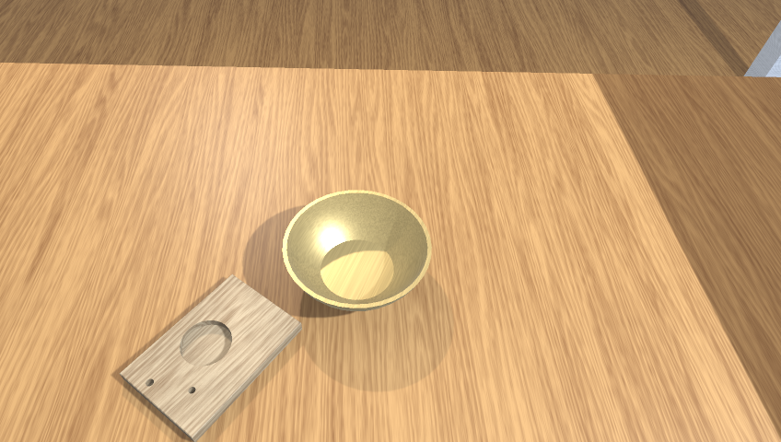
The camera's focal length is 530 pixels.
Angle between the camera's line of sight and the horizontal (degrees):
49
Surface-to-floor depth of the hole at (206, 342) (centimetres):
0.6
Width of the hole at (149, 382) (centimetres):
0.5
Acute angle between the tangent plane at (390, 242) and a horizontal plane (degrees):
41
